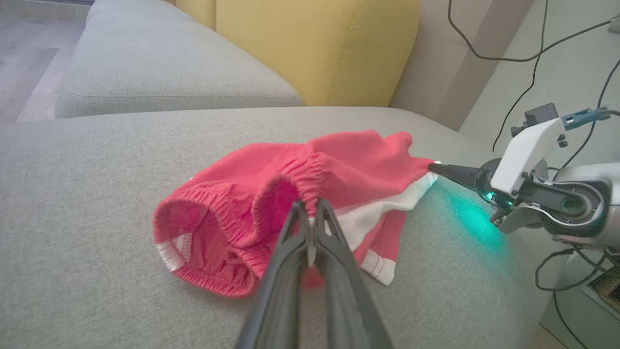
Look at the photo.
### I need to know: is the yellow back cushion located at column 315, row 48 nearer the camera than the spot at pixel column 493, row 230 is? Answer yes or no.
No.

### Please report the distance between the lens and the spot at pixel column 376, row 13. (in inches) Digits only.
22.2

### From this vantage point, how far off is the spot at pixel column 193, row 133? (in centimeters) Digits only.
29.8

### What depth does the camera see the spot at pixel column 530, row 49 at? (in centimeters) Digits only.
61.0

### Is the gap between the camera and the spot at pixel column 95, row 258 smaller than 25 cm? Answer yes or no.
Yes.

